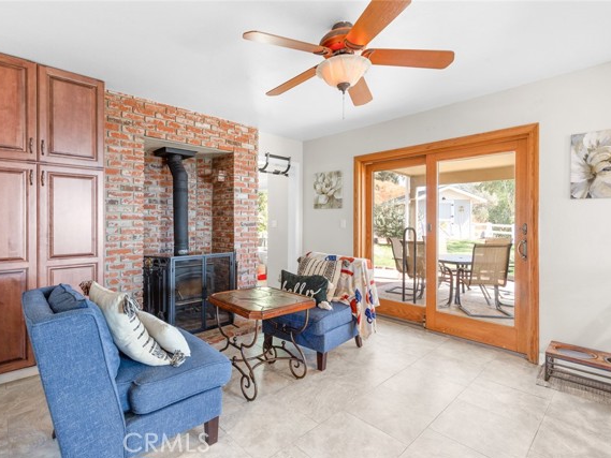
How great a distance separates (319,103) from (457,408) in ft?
9.73

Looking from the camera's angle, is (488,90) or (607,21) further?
(488,90)

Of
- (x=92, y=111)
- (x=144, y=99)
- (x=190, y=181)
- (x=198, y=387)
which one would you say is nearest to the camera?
(x=198, y=387)

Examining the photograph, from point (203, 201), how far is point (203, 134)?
0.97 metres

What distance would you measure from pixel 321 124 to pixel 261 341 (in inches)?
109

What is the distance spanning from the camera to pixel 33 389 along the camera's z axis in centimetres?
228

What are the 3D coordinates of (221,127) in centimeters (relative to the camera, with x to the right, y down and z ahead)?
(-105, -128, 391)

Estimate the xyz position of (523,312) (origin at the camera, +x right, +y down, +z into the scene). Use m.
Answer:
(2.04, 0.79, 3.04)

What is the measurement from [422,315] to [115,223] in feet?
11.5

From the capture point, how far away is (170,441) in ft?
5.79

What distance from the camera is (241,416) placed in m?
2.00

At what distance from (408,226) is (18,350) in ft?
12.9

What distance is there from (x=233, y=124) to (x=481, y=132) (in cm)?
283

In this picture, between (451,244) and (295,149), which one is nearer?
(451,244)

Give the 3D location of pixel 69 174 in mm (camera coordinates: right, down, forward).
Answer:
(-1997, -463, 2603)

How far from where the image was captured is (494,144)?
127 inches

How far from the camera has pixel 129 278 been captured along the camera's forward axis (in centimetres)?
311

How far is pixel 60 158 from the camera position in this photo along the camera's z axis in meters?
2.55

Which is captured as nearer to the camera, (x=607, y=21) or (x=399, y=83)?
(x=607, y=21)

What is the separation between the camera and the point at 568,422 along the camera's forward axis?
6.67 ft

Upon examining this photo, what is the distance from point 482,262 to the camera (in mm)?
3378

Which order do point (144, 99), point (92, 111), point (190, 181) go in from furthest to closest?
point (190, 181), point (144, 99), point (92, 111)

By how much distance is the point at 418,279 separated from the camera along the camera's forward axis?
384 cm
